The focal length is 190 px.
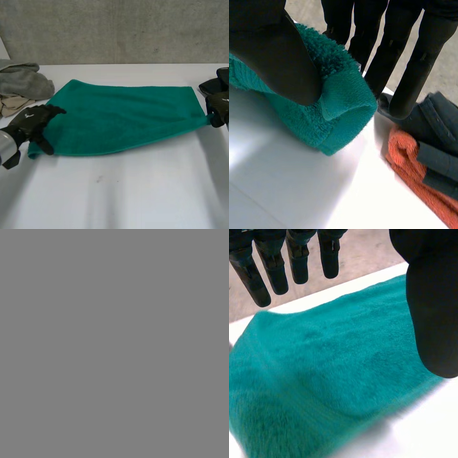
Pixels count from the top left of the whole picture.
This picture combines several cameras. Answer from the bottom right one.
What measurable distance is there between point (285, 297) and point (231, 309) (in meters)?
0.180

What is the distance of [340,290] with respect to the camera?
2.135ft

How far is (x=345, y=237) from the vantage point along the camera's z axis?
0.727 m

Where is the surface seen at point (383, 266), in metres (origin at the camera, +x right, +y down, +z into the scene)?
(0.186, -0.356, 0.878)

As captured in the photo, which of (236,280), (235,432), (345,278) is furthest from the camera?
(345,278)

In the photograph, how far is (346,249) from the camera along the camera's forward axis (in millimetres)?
743

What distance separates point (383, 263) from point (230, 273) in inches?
25.15

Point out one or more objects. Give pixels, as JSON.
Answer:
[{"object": "green towel", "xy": [325, 381]}]

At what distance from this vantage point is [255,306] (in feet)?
2.023

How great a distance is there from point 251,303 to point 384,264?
2.000ft

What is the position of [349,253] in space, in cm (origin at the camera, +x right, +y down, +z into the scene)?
(2.2, -36.4, 75.5)

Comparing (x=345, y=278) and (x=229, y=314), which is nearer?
(x=229, y=314)

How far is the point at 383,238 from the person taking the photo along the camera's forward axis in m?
0.829

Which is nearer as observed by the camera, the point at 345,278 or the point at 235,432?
the point at 235,432

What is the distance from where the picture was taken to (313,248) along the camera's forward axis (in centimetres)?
67.0

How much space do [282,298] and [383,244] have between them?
0.517 metres

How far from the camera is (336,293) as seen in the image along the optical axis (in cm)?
62.5

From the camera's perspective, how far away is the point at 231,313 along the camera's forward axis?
0.581 meters
